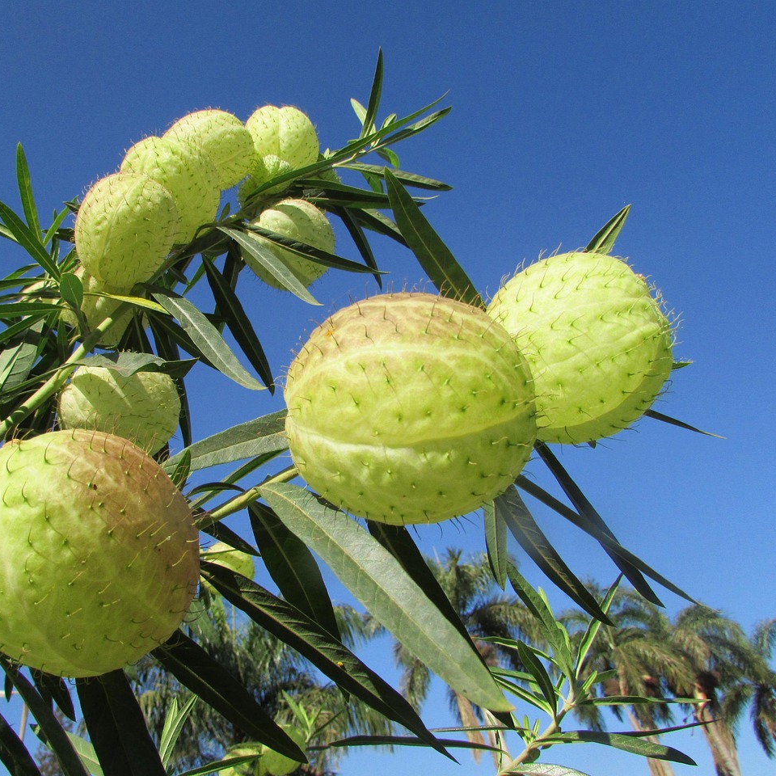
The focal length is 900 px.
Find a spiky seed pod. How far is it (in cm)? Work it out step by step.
Pixel: (410, 409)
Endpoints: (288, 406), (534, 409)
Size in the image = √((534 − 288)² + (409 − 406)²) = 246 px
Physical size ≈ 6.3 cm
Distance = focal length × physical size / size in the image = 900 × 6.3 / 246 = 23.0 cm
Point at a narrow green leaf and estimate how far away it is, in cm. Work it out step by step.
Pixel: (385, 591)
Endpoints: (276, 483), (509, 709)
Size in the image = √((509 − 276)² + (709 − 483)²) = 325 px
Physical size ≈ 8.1 cm
Distance = focal length × physical size / size in the image = 900 × 8.1 / 325 = 22.4 cm
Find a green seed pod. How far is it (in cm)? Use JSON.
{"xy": [72, 551], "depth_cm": 21.9}
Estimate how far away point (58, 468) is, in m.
0.23
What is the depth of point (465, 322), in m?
0.23
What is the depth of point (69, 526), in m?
0.22
